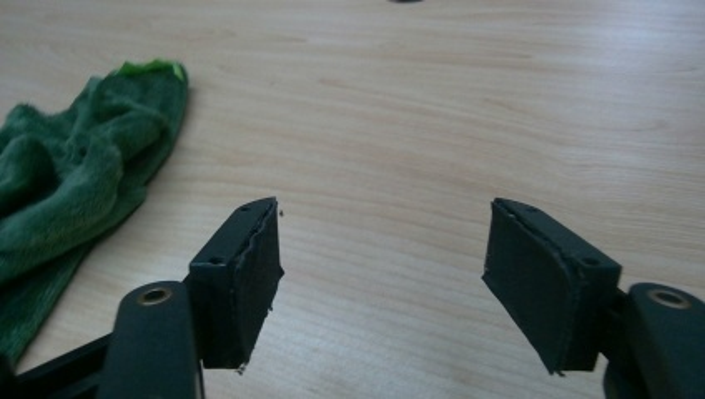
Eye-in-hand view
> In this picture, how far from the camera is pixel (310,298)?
15.8 centimetres
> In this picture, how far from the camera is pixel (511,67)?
25.1 centimetres
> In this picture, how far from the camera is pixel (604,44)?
25.8 centimetres
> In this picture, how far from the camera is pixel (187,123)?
24.8 centimetres
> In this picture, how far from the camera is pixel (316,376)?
13.7 centimetres
